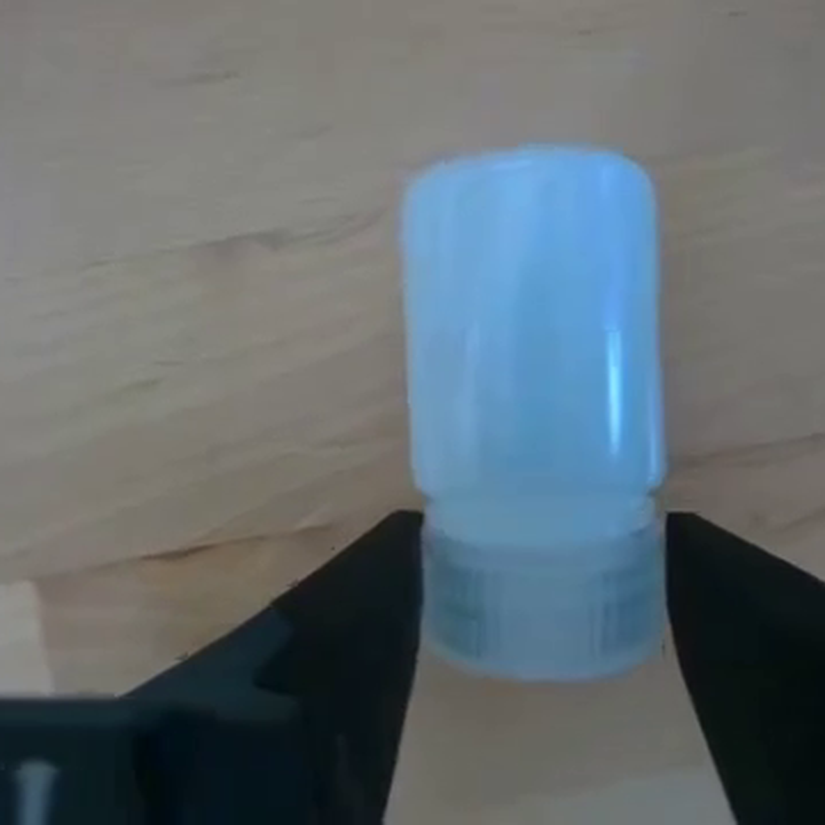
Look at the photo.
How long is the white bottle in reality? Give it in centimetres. 6.9 cm.
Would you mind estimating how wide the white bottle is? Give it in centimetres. Maybe 3.5 cm.
